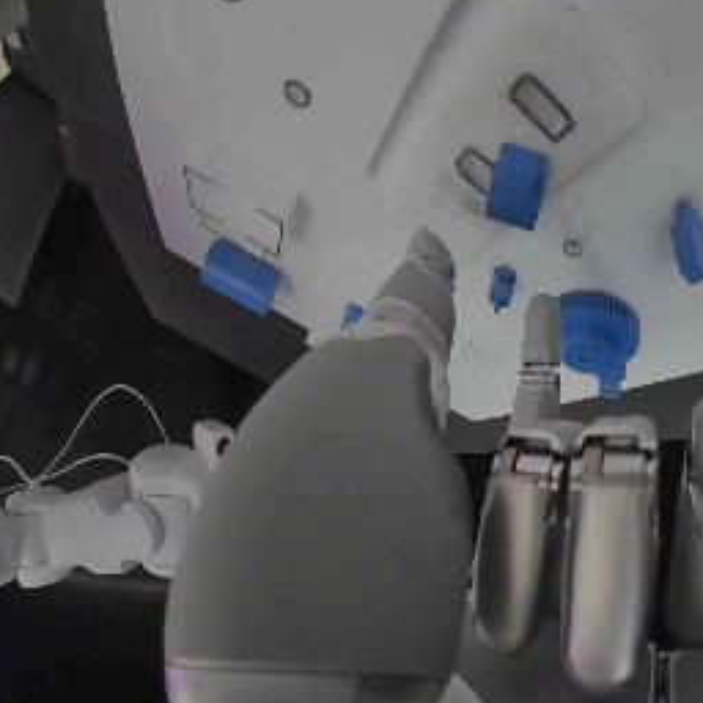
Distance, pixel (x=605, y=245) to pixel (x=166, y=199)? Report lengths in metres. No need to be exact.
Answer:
0.30 metres
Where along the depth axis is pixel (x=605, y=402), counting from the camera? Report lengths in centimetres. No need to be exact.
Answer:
26 centimetres
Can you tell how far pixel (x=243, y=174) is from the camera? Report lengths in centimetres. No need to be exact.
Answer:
20 centimetres
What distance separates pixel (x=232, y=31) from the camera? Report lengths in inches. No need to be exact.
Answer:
5 inches
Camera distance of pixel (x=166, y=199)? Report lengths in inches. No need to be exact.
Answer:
11 inches
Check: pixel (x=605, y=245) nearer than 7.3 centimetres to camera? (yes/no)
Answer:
no
